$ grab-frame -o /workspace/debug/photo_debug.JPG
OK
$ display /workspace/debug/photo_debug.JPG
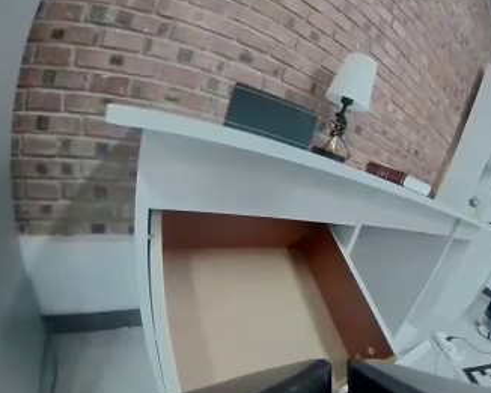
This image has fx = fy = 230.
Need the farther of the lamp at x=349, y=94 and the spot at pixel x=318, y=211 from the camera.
The lamp at x=349, y=94.

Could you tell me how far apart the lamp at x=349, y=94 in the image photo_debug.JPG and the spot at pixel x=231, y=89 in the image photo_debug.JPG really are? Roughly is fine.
Around 37 cm.

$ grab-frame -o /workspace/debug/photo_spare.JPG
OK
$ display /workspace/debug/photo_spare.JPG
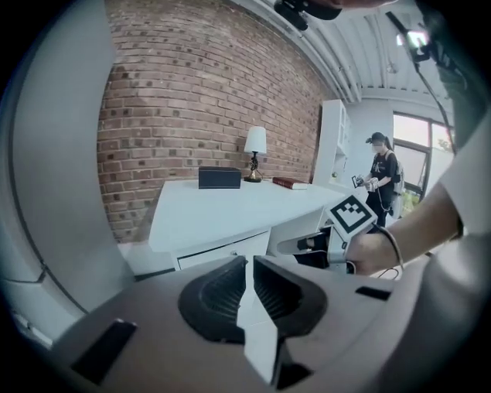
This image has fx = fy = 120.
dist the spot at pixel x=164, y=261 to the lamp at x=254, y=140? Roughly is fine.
Around 109 cm.

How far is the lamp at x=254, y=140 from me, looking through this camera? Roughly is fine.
Around 72 cm.

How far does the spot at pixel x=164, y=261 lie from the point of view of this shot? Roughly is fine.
Around 72 cm.

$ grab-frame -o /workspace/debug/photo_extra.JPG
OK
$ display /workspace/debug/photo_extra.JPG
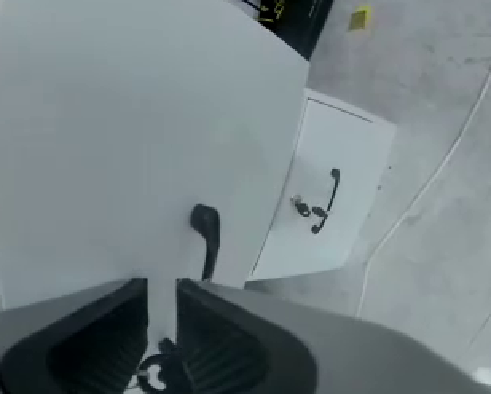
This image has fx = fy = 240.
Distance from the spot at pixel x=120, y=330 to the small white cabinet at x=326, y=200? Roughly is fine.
Around 37 cm.

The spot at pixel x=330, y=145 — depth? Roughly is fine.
Around 35 cm.

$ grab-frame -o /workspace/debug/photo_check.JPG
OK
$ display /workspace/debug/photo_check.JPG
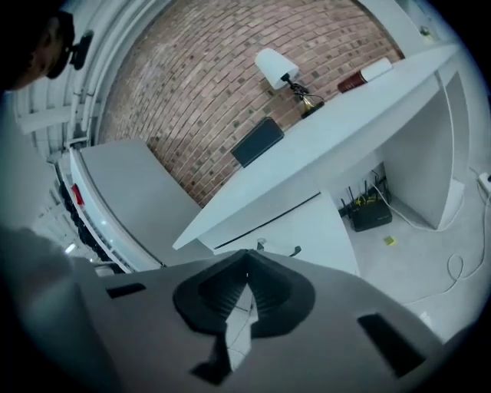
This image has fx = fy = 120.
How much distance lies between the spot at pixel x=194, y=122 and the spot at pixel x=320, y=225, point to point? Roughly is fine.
Around 86 cm.

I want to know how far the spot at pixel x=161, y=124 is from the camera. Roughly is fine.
Around 69 cm.

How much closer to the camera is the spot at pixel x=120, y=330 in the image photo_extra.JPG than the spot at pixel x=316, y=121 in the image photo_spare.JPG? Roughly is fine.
124 cm.

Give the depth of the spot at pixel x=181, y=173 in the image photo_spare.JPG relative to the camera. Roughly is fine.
Around 67 cm.

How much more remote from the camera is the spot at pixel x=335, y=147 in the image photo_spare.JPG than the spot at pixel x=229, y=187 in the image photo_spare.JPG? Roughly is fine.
Around 64 cm.

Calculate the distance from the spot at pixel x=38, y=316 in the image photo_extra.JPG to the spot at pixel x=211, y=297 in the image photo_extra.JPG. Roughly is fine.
Around 6 cm.

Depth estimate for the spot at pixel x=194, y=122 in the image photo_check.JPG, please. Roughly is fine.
Around 66 cm.

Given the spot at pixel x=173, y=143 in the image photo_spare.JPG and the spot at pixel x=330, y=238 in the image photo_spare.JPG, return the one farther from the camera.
The spot at pixel x=173, y=143 in the image photo_spare.JPG.

